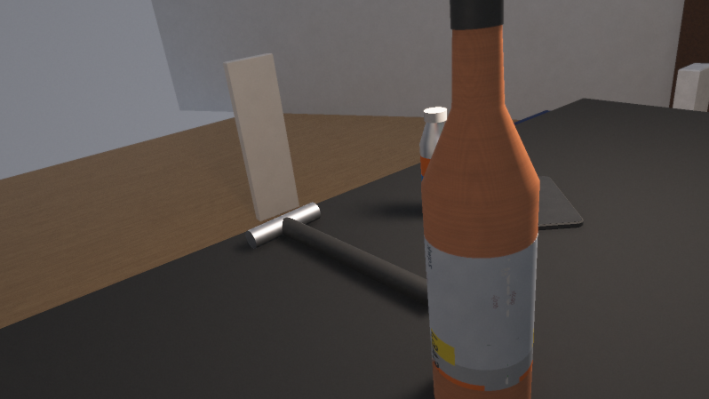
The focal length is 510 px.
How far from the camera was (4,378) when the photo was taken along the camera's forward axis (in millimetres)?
495

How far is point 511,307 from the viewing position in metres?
0.334

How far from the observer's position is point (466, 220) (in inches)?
12.18

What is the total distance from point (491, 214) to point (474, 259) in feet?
0.108

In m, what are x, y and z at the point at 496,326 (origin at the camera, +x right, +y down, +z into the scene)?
(0.095, 0.085, 0.337)

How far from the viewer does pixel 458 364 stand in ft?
1.180

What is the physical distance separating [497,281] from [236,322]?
0.314 meters

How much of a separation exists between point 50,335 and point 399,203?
47.8cm

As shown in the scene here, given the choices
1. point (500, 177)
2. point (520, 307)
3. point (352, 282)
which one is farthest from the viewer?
point (352, 282)

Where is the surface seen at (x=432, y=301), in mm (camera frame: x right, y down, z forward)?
(56, 73, 361)

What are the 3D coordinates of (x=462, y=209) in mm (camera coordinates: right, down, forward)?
(65, 6, 307)

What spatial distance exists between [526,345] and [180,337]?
348mm

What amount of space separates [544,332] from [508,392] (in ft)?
0.408

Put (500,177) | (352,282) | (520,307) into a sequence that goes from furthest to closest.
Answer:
(352,282), (520,307), (500,177)

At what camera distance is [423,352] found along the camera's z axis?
462 mm

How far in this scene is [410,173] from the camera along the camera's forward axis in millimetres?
873

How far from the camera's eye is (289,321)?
528mm

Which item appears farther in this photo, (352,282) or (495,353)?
(352,282)

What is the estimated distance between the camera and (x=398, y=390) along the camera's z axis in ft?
1.388

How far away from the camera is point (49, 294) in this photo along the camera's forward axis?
2332 mm

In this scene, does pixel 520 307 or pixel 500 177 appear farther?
pixel 520 307

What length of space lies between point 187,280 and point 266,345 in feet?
0.607
